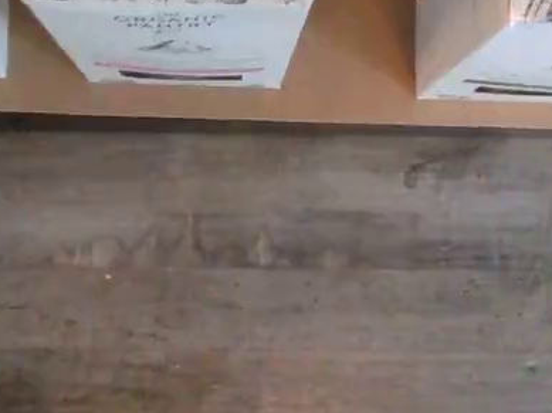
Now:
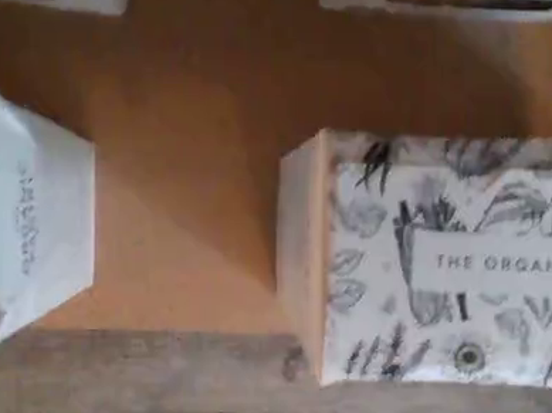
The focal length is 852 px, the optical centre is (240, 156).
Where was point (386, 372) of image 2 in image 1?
[549, 14]
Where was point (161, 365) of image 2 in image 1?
[312, 176]
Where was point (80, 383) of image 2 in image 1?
[252, 189]
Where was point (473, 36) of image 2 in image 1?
out of view
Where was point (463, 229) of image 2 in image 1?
out of view
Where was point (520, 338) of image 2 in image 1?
out of view
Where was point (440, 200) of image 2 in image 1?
out of view
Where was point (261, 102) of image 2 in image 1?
out of view
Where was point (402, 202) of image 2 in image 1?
out of view
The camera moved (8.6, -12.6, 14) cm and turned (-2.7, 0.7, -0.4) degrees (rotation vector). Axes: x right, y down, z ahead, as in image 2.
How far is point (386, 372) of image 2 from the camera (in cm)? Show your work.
Same point in image 1: (549, 14)
Lens distortion: small
Without the rotation = (549, 14) rotated by (2.7, -0.7, 0.4) degrees = (541, -25)
Shift in y = -25 - 372 = -397 px
Pixels from centre = -25 - 156 = -181 px
Depth = (focal length * move down - pixels from centre * move ahead) / shift = (852 * (-12.6) - (-181) * 14) / (-397) = (-10735.2 - (-2534)) / (-397) = -8201.2 / (-397) = 20.7 cm
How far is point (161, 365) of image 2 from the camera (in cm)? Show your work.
Same point in image 1: (312, 176)
Lens distortion: small
Without the rotation = (312, 176) rotated by (2.7, -0.7, 0.4) degrees = (302, 136)
Shift in y = 136 - 365 = -229 px
Pixels from centre = 136 - 156 = -20 px
Depth = (focal length * move down - pixels from centre * move ahead) / shift = (852 * (-12.6) - (-20) * 14) / (-229) = (-10735.2 - (-280)) / (-229) = -10455.2 / (-229) = 45.7 cm
